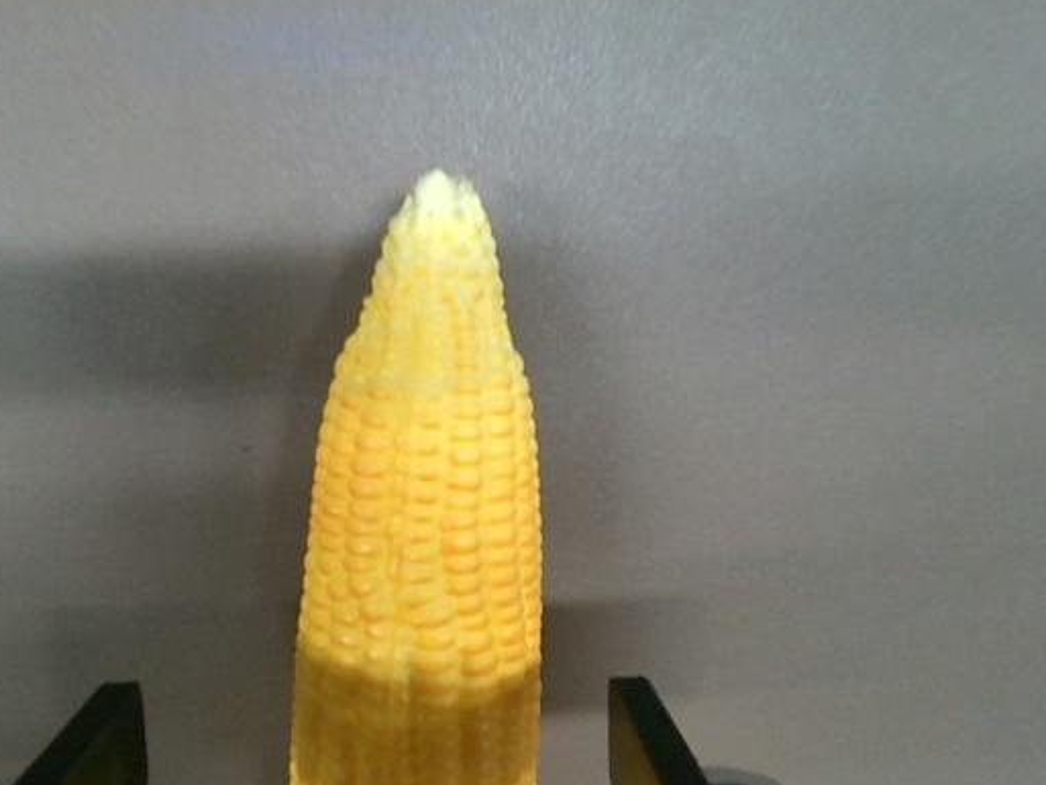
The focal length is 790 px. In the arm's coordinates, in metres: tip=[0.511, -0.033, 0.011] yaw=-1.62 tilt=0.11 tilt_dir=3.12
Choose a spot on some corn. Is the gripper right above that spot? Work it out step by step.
Corn: pixel (414, 741)
Going straight down, the gripper lands at: (379, 690)
Error right in the image ~ 0.008 m
Error up in the image ~ 0.008 m, ignoring height (the point only appears below the landing spot because of the viewpoint)
Image right, in the arm's axes = (cos(yaw), sin(yaw)) = (cos(-1.62), sin(-1.62)) = (-0.049, -0.999)
Image up, in the arm's axes = (-sin(yaw), cos(yaw)) = (0.999, -0.049)
Move = error right * image right + error up * image up = 0.008 * (-0.049, -0.999) + 0.008 * (0.999, -0.049) = (0.008, -0.008) m
Goal = tip + move = (0.511, -0.033) + (0.008, -0.008) = (0.519, -0.041) m
Length of the move = sqrt(0.008**2 + (-0.008)**2) = 0.011 m
Lined up (within 0.02 m)? 0.011 < 0.02, so yes
